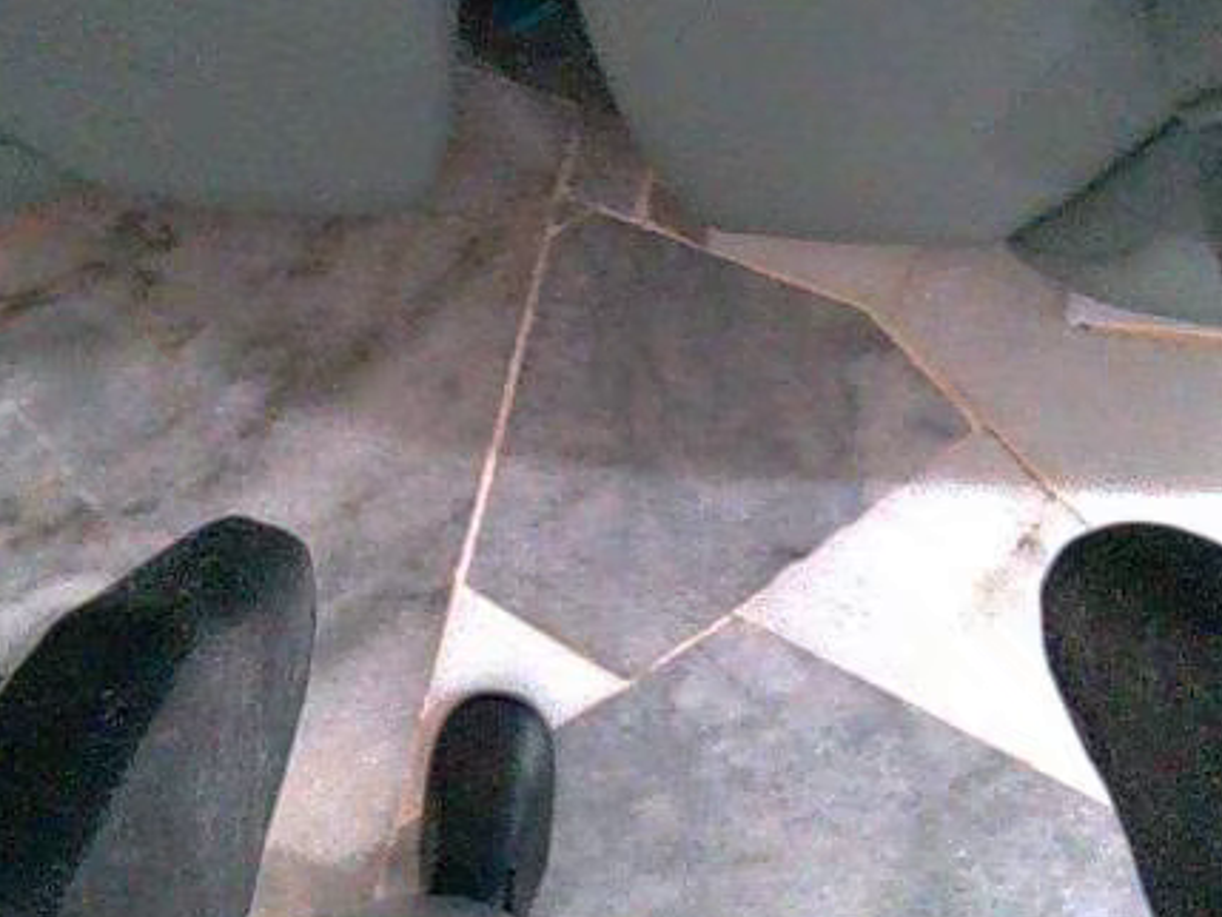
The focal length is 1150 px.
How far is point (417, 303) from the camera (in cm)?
63.7
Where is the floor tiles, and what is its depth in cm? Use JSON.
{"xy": [699, 417], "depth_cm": 63.2}
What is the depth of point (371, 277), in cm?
63.8
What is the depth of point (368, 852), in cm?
62.9
